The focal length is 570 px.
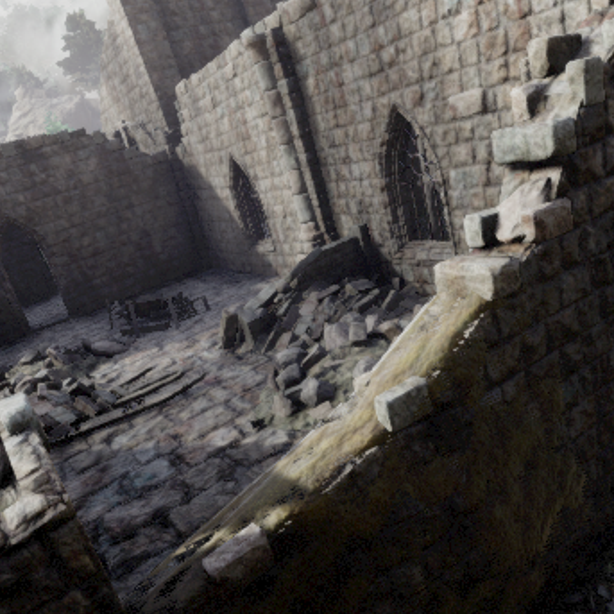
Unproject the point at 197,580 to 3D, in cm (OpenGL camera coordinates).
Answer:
(-89, -225, -451)

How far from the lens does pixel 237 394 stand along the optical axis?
10.8 meters

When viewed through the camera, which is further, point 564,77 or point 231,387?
point 231,387

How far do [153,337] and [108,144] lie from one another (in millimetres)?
9658

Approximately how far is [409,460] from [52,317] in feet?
72.0

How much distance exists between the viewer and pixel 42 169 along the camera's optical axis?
21.4 m

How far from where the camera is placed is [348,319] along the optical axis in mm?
11126

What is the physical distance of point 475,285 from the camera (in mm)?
5979

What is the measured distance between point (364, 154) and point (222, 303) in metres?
7.01

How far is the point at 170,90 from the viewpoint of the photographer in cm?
2330

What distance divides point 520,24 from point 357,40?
13.3 ft

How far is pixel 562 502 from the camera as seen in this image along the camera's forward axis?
22.3 feet

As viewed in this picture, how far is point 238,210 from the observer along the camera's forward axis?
20.6 m

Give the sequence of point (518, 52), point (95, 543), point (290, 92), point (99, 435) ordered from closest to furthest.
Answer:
point (95, 543) < point (518, 52) < point (99, 435) < point (290, 92)

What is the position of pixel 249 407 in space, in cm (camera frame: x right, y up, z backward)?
(-103, -183, -1016)

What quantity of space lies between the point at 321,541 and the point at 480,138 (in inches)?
325

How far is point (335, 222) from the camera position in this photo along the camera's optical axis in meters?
15.8

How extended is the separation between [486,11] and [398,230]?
5.01 m

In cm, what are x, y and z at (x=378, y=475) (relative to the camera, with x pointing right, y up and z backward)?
(68, -162, -535)

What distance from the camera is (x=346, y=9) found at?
1246cm

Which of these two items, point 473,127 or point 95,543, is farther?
point 473,127

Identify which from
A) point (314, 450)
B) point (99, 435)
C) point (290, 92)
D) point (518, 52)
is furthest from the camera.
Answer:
point (290, 92)

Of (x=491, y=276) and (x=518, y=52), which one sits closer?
(x=491, y=276)
